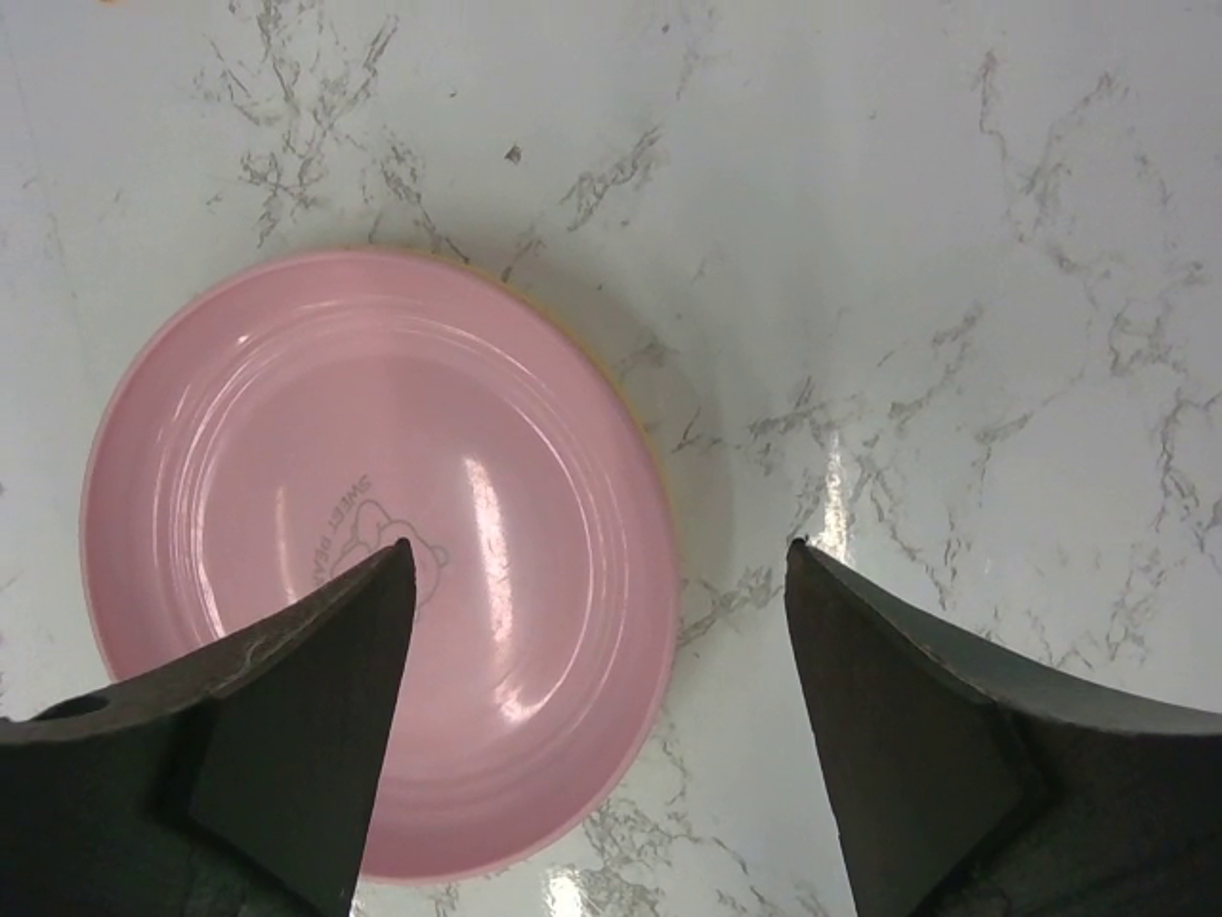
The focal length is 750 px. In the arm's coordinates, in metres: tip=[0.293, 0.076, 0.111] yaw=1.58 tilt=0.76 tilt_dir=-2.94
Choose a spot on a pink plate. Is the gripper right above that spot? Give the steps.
Pink plate: pixel (337, 405)
Spot straight below the gripper: (647, 498)
Offset right in the picture ≈ -0.107 m
Offset up in the picture ≈ 0.027 m
Picture right, in the arm's axes = (cos(yaw), sin(yaw)) = (cos(1.58), sin(1.58)) = (-0.009, 1.000)
Picture up, in the arm's axes = (-sin(yaw), cos(yaw)) = (-1.000, -0.009)
Move = offset right × picture right + offset up × picture up = -0.107 × (-0.009, 1.000) + 0.027 × (-1.000, -0.009) = (-0.026, -0.107) m
Goal = tip + move = (0.293, 0.076) + (-0.026, -0.107) = (0.267, -0.031) m
Distance to move = √((-0.026)² + (-0.107)²) = 0.110 m
Lined up (within 0.02 m)? 0.110 ≥ 0.02, so no
